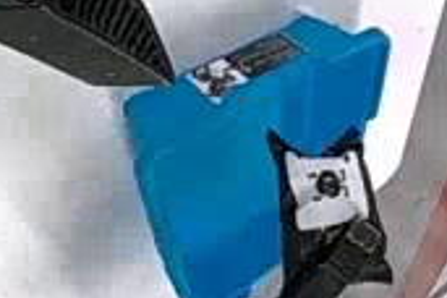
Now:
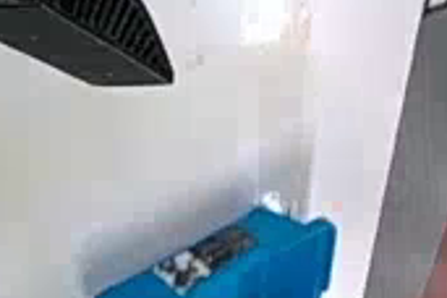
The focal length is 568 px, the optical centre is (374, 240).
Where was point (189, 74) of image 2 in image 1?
out of view
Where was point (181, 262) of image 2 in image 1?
[216, 70]
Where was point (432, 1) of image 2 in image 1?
out of view
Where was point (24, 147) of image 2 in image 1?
out of view
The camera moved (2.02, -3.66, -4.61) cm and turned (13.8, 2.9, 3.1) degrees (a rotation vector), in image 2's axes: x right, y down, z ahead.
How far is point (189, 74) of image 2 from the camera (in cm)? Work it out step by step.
Same point in image 1: out of view, so can't triangulate
Depth: about 40.9 cm
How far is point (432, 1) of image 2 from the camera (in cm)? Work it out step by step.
Same point in image 1: out of view, so can't triangulate
Depth: about 193.8 cm
